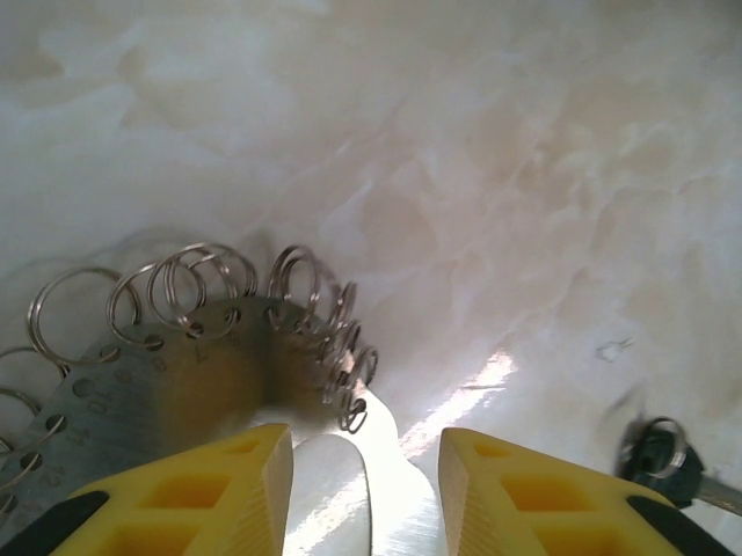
Question: Is the key leftward or rightward of the gripper? Return JSON.
Answer: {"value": "right"}

Question: how far forward must the claw go to be level with the key
Give it in inches. Return JSON.
Answer: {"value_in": 1.5}

Question: End effector frame, image vertical: up or down toward the key? Return JSON.
Answer: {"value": "down"}

